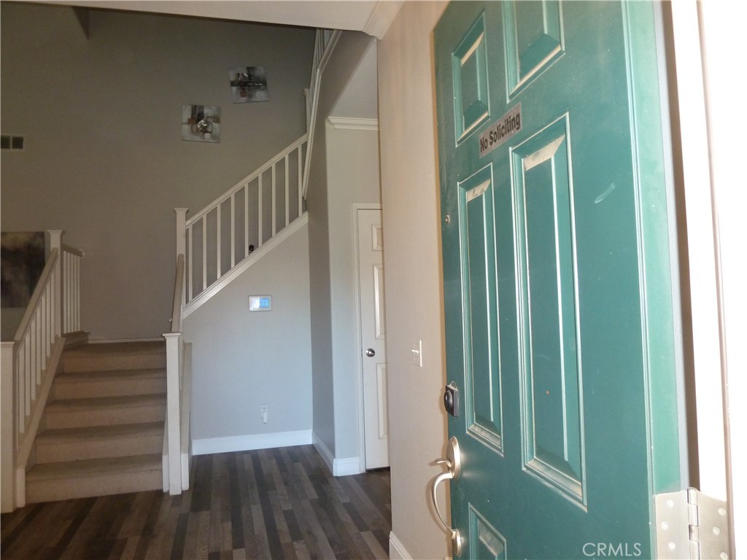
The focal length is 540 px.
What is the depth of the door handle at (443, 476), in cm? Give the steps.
Opposite edges: (452, 436), (453, 556)
Physical span: about 31.0 cm
Span in pixels = sqrt((453 - 452)^2 + (556 - 436)^2) = 120 px
Depth = focal length * physical span / span in pixels = 540 * 31.0 / 120 = 139.5 cm
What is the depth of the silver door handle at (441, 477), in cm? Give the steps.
Opposite edges: (452, 436), (454, 556)
Physical span: about 30.9 cm
Span in pixels = sqrt((454 - 452)^2 + (556 - 436)^2) = 120 px
Depth = focal length * physical span / span in pixels = 540 * 30.9 / 120 = 139.1 cm
